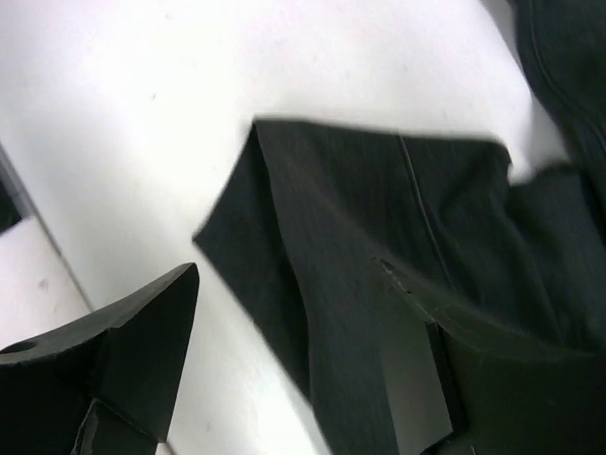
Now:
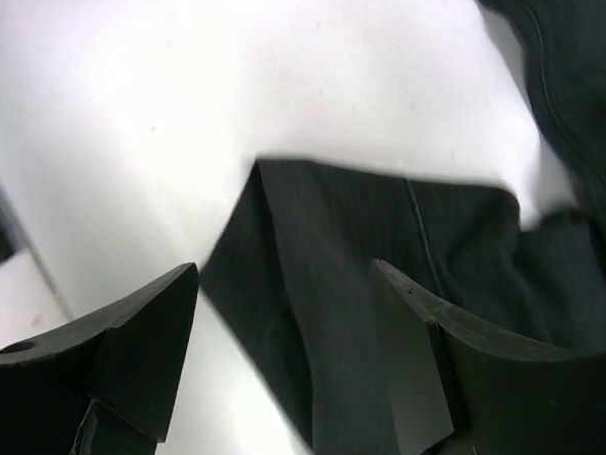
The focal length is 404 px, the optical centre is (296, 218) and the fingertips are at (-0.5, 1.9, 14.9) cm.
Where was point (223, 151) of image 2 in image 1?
[221, 114]
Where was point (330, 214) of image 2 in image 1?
[326, 171]
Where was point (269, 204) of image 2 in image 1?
[266, 162]
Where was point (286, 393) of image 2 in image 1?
[283, 346]
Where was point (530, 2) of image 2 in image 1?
out of view
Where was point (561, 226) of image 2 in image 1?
[553, 178]
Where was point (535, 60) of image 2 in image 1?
[525, 20]
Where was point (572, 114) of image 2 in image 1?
[563, 72]
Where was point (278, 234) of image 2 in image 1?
[274, 192]
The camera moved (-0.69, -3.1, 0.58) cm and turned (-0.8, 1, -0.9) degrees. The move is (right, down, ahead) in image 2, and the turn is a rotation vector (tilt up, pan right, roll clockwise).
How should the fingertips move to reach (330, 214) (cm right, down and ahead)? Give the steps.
Same point in image 1: (326, 171)
Lens distortion: small
With the camera's turn undone = (326, 171) rotated by (0.8, -1, 0.9) degrees = (320, 166)
Shift in y = 166 − 214 = -48 px
Pixels from centre = 166 − 218 = -52 px
Depth = (focal length × move down − pixels from centre × move ahead) ÷ shift = (404 × (-3.1) − (-52) × 0.58) ÷ (-48) = (-1252.4 − (-30.16)) ÷ (-48) = -1222.24 ÷ (-48) = 25.5 cm
Right of the camera = (x − centre x) × depth ÷ focal length = (330 − 296) × 25.5 ÷ 404 = 2.1 cm
Down from the camera = (y − centre y) × depth ÷ focal length = (214 − 218) × 25.5 ÷ 404 = -0.3 cm
Offset = (right, down, depth) − fingertips = (2.1, -0.3, 25.5) − (-0.5, 1.9, 14.9) = (2.6, -2.2, 10.6) cm
Between the fingers? no
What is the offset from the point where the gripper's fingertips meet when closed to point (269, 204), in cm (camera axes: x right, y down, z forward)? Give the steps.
Same point in image 1: (266, 162)
Lens distortion: small
With the camera's turn undone = (266, 162) rotated by (0.8, -1, 0.9) degrees = (260, 156)
Shift in y = 156 − 204 = -48 px
Pixels from centre = 156 − 218 = -62 px
Depth = (focal length × move down − pixels from centre × move ahead) ÷ shift = (404 × (-3.1) − (-62) × 0.58) ÷ (-48) = (-1252.4 − (-35.96)) ÷ (-48) = -1216.44 ÷ (-48) = 25.3 cm
Right of the camera = (x − centre x) × depth ÷ focal length = (269 − 296) × 25.3 ÷ 404 = -1.7 cm
Down from the camera = (y − centre y) × depth ÷ focal length = (204 − 218) × 25.3 ÷ 404 = -0.9 cm
Offset = (right, down, depth) − fingertips = (-1.7, -0.9, 25.3) − (-0.5, 1.9, 14.9) = (-1.2, -2.8, 10.4) cm
Between the fingers? no
